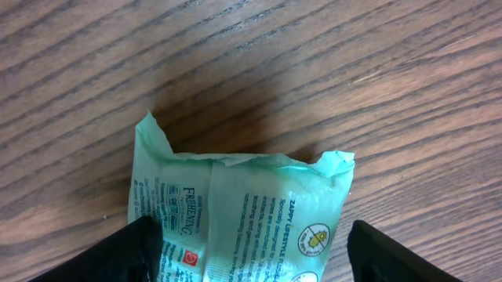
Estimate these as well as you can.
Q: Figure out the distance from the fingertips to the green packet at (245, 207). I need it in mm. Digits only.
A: 15
